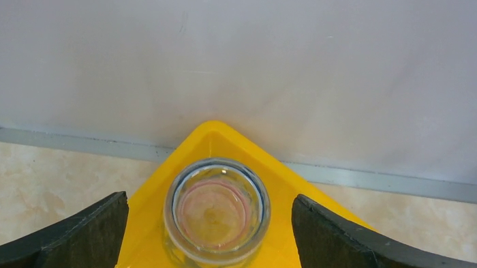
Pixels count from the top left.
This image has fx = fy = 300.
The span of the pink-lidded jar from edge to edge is 60 millimeters.
